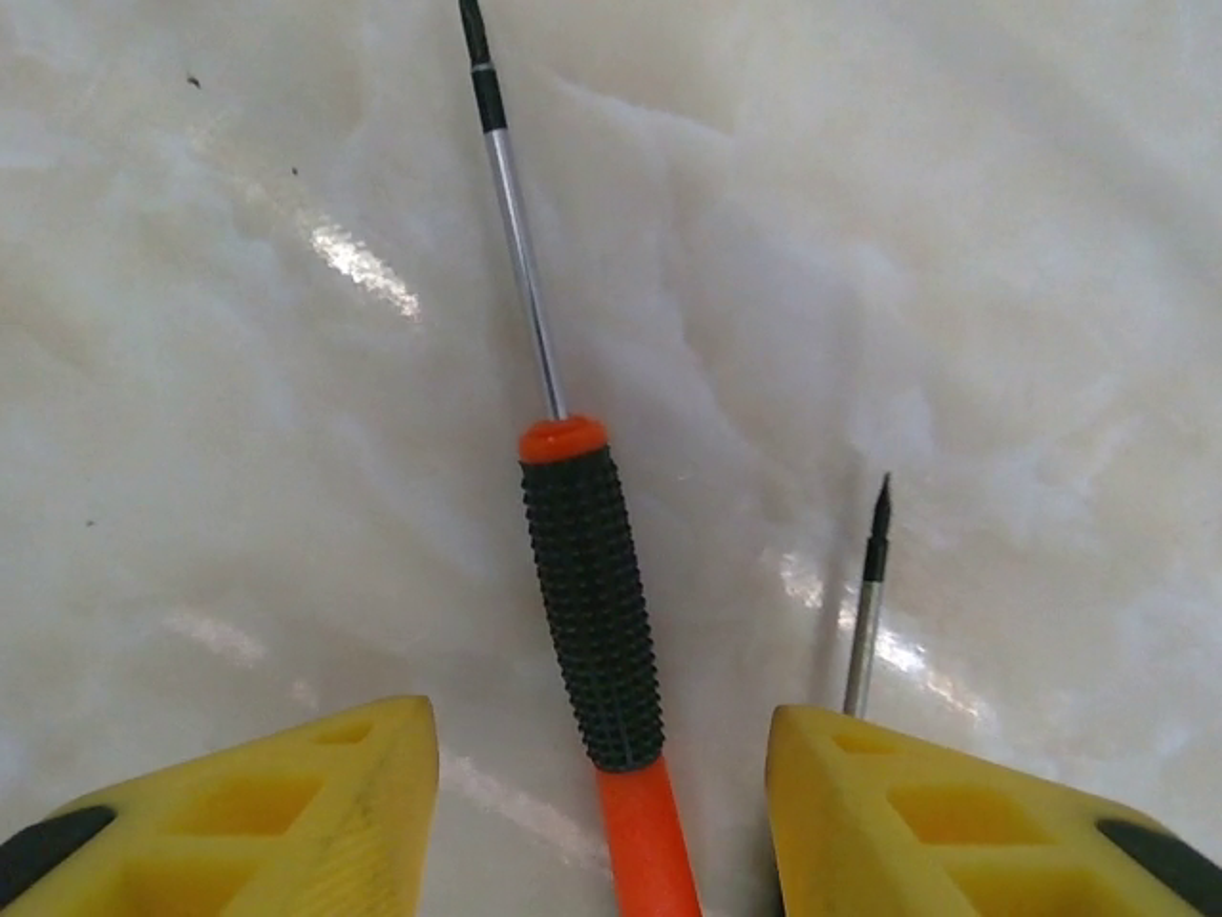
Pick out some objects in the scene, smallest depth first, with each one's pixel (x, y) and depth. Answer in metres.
- screwdriver: [577, 512], 0.095 m
- screwdriver: [863, 642], 0.112 m

